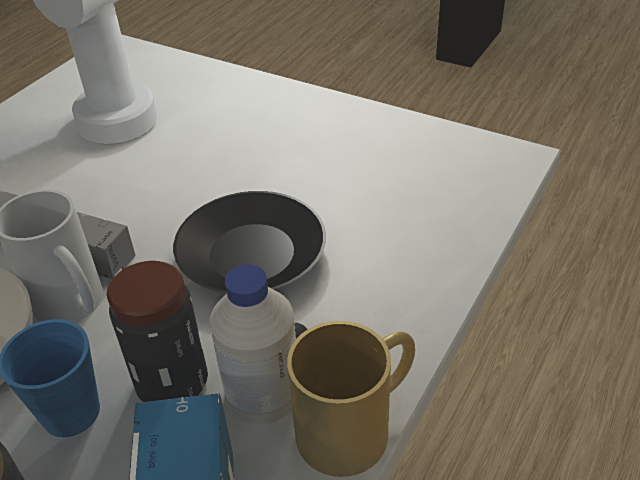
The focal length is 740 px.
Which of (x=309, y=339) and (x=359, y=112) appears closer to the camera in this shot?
(x=309, y=339)

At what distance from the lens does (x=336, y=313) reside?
2.238 feet

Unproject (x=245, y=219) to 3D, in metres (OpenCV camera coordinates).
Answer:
(-0.078, -0.021, 0.775)

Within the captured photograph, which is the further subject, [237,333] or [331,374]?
[331,374]

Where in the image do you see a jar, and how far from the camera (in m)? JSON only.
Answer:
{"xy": [157, 331], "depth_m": 0.543}

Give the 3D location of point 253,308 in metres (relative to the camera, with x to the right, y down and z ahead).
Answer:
(-0.048, 0.049, 0.531)

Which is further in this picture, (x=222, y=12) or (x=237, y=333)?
(x=222, y=12)

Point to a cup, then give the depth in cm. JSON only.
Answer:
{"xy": [47, 363], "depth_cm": 60.2}

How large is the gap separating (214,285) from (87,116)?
0.324 m

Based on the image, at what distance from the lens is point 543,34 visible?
237.6 cm

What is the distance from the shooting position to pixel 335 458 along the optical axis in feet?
1.783

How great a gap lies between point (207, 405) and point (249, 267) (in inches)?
4.00

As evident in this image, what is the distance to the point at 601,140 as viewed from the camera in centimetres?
193.7

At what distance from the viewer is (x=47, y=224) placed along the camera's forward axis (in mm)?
686

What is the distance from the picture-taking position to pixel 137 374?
0.581 m

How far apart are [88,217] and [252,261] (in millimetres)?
168

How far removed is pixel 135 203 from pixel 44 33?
1.975 m

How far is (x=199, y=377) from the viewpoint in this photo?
23.86 inches

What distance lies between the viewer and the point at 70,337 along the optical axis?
0.589 metres
